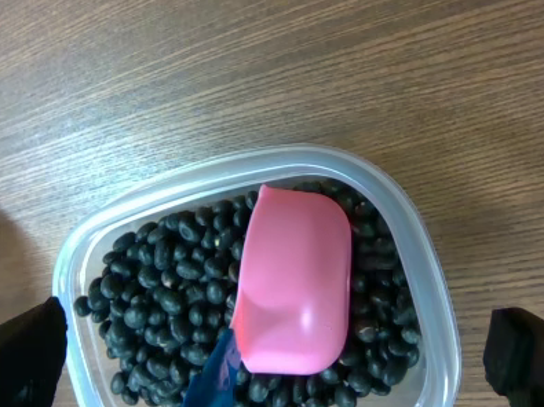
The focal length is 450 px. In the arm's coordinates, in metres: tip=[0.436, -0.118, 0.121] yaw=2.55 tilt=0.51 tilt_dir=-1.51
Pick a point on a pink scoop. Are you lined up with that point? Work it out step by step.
Pink scoop: at (292, 301)
Going straight down, the gripper lands at: (349, 249)
Gap right in the picture ≈ -0.016 m
Gap up in the picture ≈ -0.016 m
Picture right, in the arm's axes = (cos(yaw), sin(yaw)) = (cos(2.55), sin(2.55)) = (-0.830, 0.558)
Picture up, in the arm's axes = (-sin(yaw), cos(yaw)) = (-0.558, -0.830)
Move = gap right · picture right + gap up · picture up = -0.016 · (-0.830, 0.558) + (-0.016) · (-0.558, -0.830) = (0.022, 0.004) m
Goal = tip + move = (0.436, -0.118) + (0.022, 0.004) = (0.458, -0.114) m
Distance to move = √(0.022² + 0.004²) = 0.022 m
Lined up (within 0.02 m)? 0.022 ≥ 0.02, so no
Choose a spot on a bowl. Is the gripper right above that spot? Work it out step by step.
Bowl: at (210, 180)
Going straight down, the gripper lands at: (349, 249)
Gap right in the picture ≈ -0.053 m
Gap up in the picture ≈ 0.026 m
Picture right, in the arm's axes = (cos(yaw), sin(yaw)) = (cos(2.55), sin(2.55)) = (-0.830, 0.558)
Picture up, in the arm's axes = (-sin(yaw), cos(yaw)) = (-0.558, -0.830)
Move = gap right · picture right + gap up · picture up = -0.053 · (-0.830, 0.558) + 0.026 · (-0.558, -0.830) = (0.029, -0.051) m
Goal = tip + move = (0.436, -0.118) + (0.029, -0.051) = (0.465, -0.169) m
Distance to move = √(0.029² + (-0.051)²) = 0.059 m
Lined up (within 0.02 m)? 0.059 ≥ 0.02, so no
